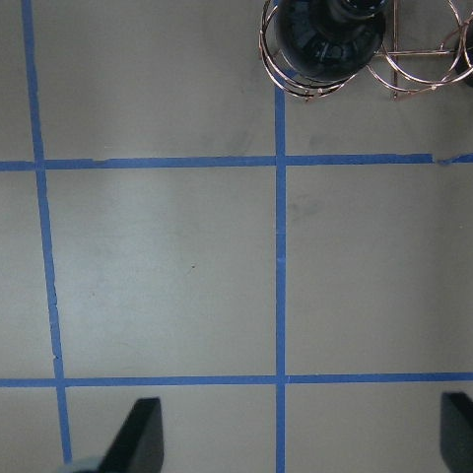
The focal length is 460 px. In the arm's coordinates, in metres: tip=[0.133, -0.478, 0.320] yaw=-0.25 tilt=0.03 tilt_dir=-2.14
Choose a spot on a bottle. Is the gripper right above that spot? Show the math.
Bottle: at (328, 38)
Where the gripper would land: (279, 253)
Offset right in the picture ~ 0.026 m
Offset up in the picture ~ 0.160 m
Picture right, in the arm's axes = (cos(yaw), sin(yaw)) = (cos(-0.25), sin(-0.25)) = (0.969, -0.247)
Picture up, in the arm's axes = (-sin(yaw), cos(yaw)) = (0.247, 0.969)
Move = offset right * picture right + offset up * picture up = 0.026 * (0.969, -0.247) + 0.160 * (0.247, 0.969) = (0.065, 0.149) m
Goal = tip + move = (0.133, -0.478) + (0.065, 0.149) = (0.198, -0.329) m
Length of the move = sqrt(0.065**2 + 0.149**2) = 0.163 m
Lined up (within 0.02 m)? 0.163 >= 0.02, so no
